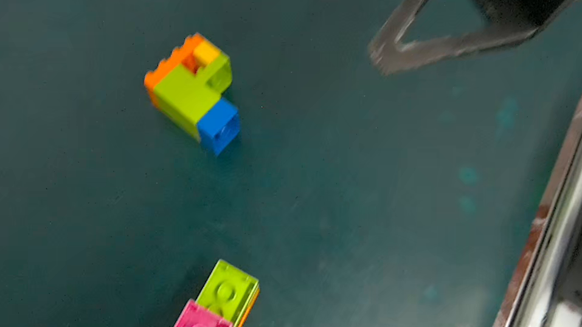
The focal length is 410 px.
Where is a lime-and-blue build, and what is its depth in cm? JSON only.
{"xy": [188, 82], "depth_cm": 34.2}
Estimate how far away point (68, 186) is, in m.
0.33
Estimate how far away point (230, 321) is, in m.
0.28
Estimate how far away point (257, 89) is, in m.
0.38
